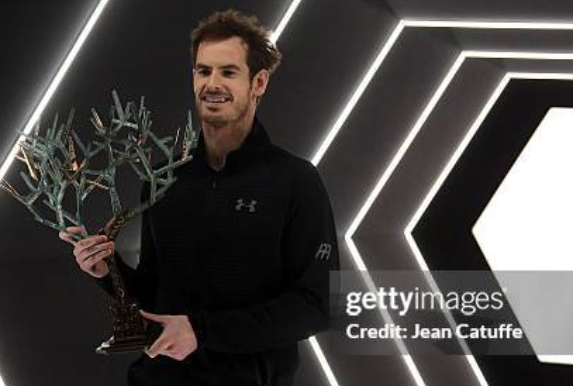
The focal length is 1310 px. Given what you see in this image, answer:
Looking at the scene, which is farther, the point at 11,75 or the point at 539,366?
the point at 539,366

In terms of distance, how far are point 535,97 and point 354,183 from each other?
7.68 feet

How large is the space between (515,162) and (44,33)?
550 centimetres

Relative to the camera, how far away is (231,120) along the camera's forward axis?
98.9 inches

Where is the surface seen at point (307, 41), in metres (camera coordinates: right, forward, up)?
(0.08, 4.83, 0.56)

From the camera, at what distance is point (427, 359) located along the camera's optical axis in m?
7.10

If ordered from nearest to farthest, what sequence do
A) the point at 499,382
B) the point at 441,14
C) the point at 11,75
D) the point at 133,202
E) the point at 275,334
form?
the point at 275,334 → the point at 11,75 → the point at 133,202 → the point at 441,14 → the point at 499,382

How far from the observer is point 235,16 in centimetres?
254

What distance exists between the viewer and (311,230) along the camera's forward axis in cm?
251

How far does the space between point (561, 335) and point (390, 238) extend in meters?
1.57

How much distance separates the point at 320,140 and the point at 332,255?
300cm

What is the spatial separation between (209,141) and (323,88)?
2.73 meters

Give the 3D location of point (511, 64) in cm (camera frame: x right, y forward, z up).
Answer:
(130, 759, 74)

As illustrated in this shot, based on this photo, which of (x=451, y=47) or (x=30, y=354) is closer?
(x=30, y=354)

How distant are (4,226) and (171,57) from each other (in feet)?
2.45

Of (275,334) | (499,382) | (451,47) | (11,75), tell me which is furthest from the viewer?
(499,382)

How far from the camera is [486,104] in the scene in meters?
8.10

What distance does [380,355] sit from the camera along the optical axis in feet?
21.0

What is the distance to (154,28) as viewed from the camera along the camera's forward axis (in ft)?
12.7

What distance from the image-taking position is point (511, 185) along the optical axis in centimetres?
854

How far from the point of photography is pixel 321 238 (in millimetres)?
2517

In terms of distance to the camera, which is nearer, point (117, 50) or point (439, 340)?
point (117, 50)

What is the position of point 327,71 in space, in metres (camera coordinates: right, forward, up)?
(0.16, 5.19, 0.48)
